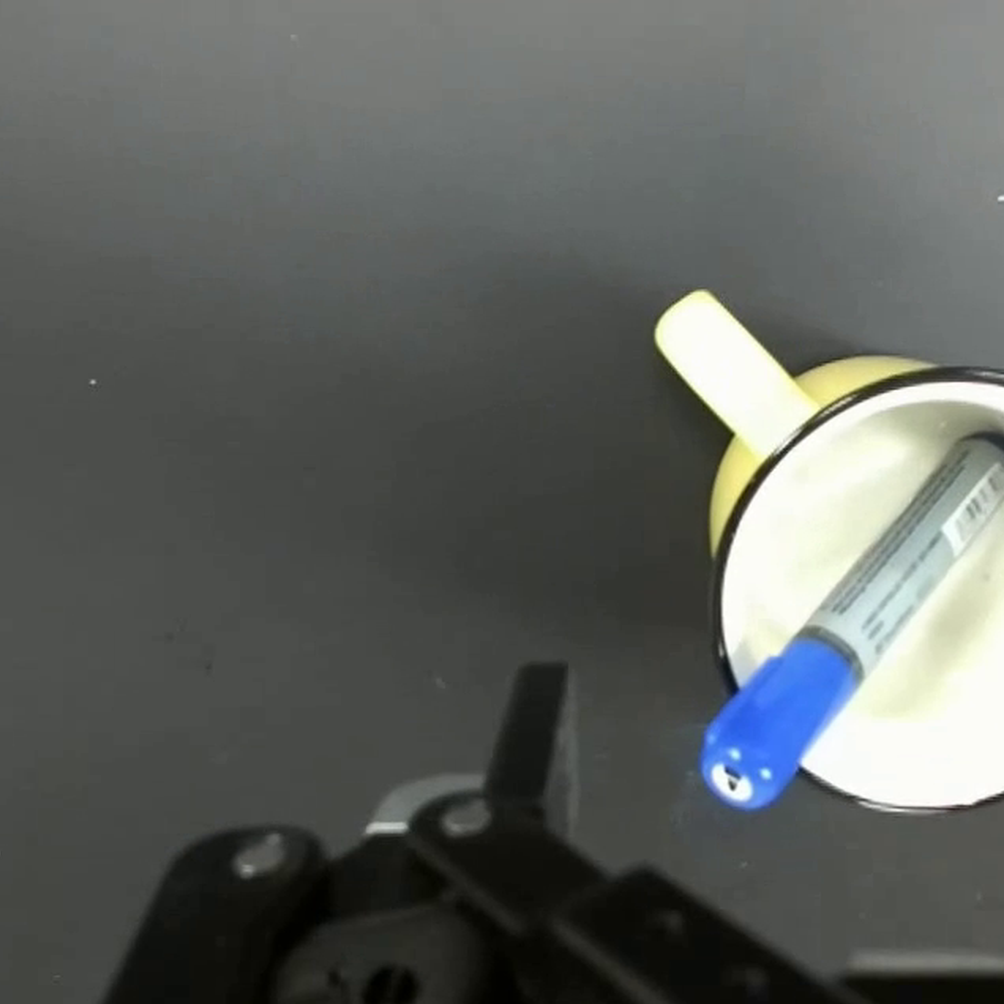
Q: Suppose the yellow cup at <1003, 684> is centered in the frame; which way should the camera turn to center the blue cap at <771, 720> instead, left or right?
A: left
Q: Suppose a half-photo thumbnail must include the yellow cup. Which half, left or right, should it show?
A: right
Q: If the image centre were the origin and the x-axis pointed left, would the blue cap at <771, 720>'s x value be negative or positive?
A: negative
